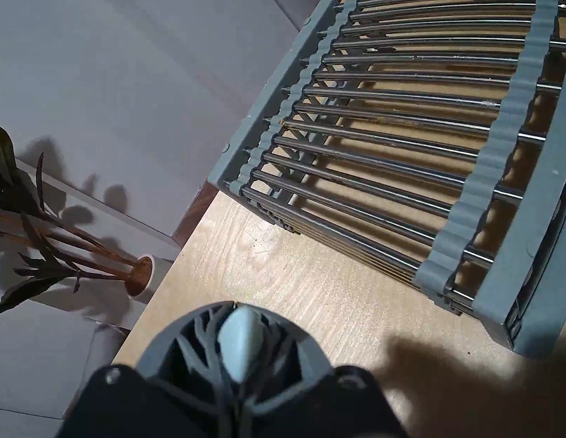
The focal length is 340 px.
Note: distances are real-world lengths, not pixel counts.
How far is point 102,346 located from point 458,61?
6.215 feet

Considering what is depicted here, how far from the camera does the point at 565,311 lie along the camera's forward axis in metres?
0.186

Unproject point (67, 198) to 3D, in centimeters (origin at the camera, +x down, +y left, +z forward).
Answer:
(-8.4, 88.4, 128.0)

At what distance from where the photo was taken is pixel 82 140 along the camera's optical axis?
4.598 ft

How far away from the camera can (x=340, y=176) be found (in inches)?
8.80

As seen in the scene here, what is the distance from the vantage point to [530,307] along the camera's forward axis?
0.199 m

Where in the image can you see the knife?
[239,345]

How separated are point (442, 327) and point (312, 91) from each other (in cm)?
20.3

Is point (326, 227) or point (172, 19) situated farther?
point (172, 19)

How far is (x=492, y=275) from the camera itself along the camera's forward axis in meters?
0.142

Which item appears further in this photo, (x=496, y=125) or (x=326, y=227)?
(x=326, y=227)

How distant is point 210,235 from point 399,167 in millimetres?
263

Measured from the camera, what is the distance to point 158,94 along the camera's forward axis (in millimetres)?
1549

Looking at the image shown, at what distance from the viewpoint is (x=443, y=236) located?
16.6cm

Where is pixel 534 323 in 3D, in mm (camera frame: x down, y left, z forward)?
(62, -151, 193)

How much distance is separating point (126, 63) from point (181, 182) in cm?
65.3

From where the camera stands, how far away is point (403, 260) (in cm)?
17.6
